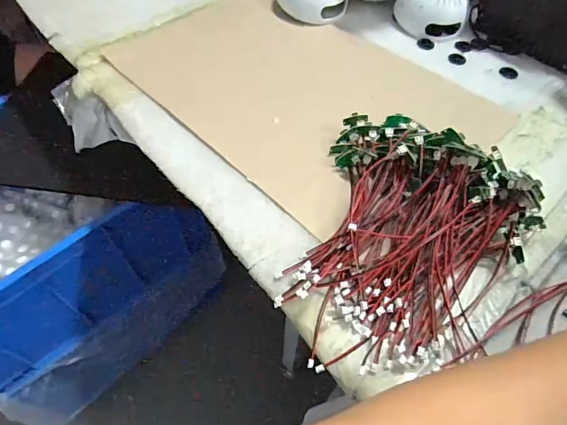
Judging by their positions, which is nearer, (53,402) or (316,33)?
(316,33)

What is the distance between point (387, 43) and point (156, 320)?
2.693 ft

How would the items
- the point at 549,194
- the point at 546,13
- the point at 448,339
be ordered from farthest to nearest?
1. the point at 546,13
2. the point at 549,194
3. the point at 448,339

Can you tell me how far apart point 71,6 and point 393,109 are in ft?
1.701

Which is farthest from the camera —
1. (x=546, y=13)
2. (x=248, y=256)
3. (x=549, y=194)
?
(x=546, y=13)

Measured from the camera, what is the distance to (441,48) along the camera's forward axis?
0.587 m

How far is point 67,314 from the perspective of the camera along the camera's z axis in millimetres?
836

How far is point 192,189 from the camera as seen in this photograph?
435 millimetres

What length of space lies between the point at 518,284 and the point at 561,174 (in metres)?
0.169

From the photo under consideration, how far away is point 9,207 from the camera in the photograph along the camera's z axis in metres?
0.853

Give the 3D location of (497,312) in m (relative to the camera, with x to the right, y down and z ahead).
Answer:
(0.202, 0.095, 0.368)

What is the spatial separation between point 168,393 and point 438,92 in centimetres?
94.8

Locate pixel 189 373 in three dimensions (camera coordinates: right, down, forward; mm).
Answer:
(-245, 422, 1042)

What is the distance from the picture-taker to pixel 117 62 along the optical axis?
22.44 inches

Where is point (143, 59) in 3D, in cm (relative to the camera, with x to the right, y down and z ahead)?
(-20.5, -22.4, 58.3)

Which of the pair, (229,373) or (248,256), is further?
(229,373)

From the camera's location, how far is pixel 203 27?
61.8cm

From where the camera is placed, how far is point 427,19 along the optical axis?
1.901 feet

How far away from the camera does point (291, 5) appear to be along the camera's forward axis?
60.7 cm

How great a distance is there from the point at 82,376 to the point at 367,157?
33.78 inches

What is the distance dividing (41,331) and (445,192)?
0.815 meters

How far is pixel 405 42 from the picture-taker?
59.8 centimetres

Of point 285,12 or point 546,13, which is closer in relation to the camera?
point 546,13
